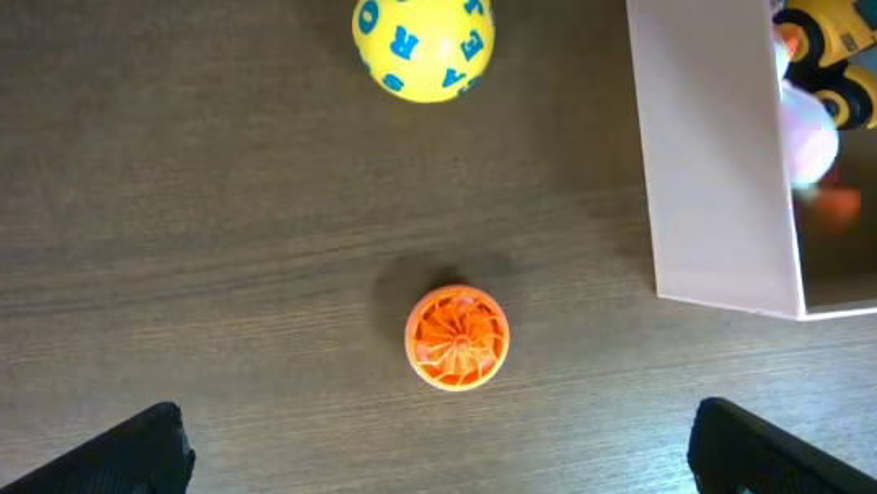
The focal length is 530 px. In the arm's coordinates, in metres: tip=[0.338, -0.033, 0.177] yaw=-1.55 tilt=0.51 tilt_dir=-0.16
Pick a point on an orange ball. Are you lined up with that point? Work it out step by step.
Orange ball: at (458, 336)
Spot straight below the gripper: (408, 327)
Offset right in the image ≈ 0.024 m
Offset up in the image ≈ -0.003 m
Image right, in the arm's axes = (cos(yaw), sin(yaw)) = (cos(-1.55), sin(-1.55)) = (0.021, -1.000)
Image up, in the arm's axes = (-sin(yaw), cos(yaw)) = (1.000, 0.021)
Move = offset right × image right + offset up × image up = 0.024 × (0.021, -1.000) + (-0.003) × (1.000, 0.021) = (-0.002, -0.024) m
New position = tip + move = (0.338, -0.033) + (-0.002, -0.024) = (0.336, -0.057) m
Distance to move = √((-0.002)² + (-0.024)²) = 0.024 m
Lined up (within 0.02 m)? 0.024 ≥ 0.02, so no
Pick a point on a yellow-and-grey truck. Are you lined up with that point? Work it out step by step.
Yellow-and-grey truck: at (859, 15)
Spot straight below the gripper: (408, 327)
Offset right in the image ≈ 0.220 m
Offset up in the image ≈ 0.156 m
Image right, in the arm's axes = (cos(yaw), sin(yaw)) = (cos(-1.55), sin(-1.55)) = (0.021, -1.000)
Image up, in the arm's axes = (-sin(yaw), cos(yaw)) = (1.000, 0.021)
Move = offset right × image right + offset up × image up = 0.220 × (0.021, -1.000) + 0.156 × (1.000, 0.021) = (0.161, -0.217) m
New position = tip + move = (0.338, -0.033) + (0.161, -0.217) = (0.499, -0.250) m
Distance to move = √(0.161² + (-0.217)²) = 0.270 m
Lined up (within 0.02 m)? 0.270 ≥ 0.02, so no
